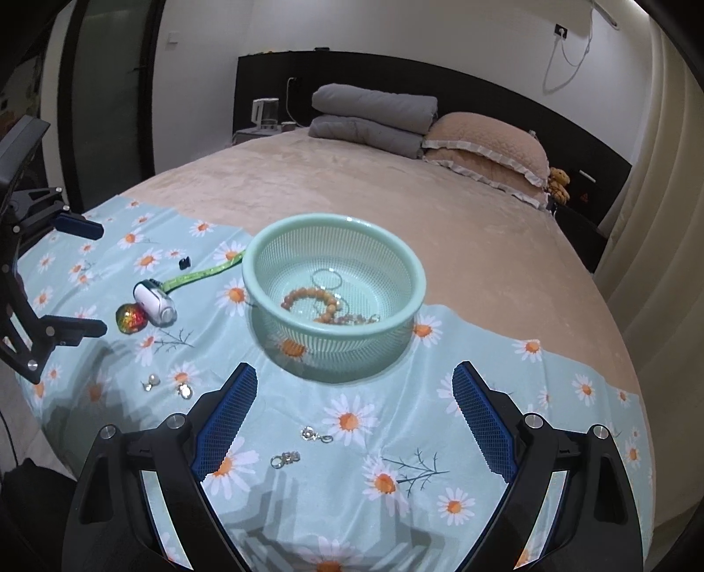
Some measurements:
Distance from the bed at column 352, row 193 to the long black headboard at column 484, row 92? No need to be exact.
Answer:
about 129 centimeters
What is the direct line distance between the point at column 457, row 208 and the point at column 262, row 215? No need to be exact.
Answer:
about 55 centimeters
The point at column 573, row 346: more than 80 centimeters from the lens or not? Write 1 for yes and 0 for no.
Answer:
0
